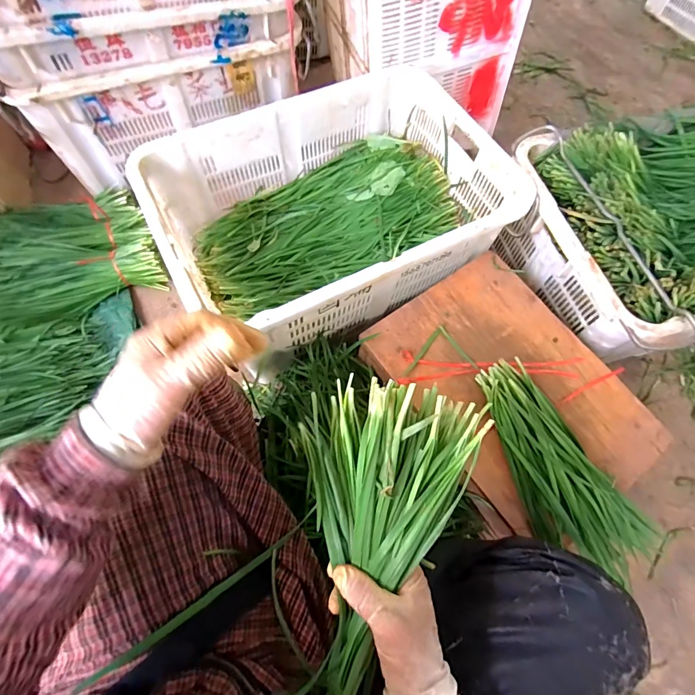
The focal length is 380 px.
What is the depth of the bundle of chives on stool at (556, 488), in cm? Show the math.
Edge pixels: (475, 379), (628, 566)
Real size across the view ≈ 36.8 cm
Apparent size = √((628 - 475)² + (566 - 379)²) = 242 px
Distance from the camera = focal length · real size / apparent size = 380 · 36.8 / 242 = 57.8 cm
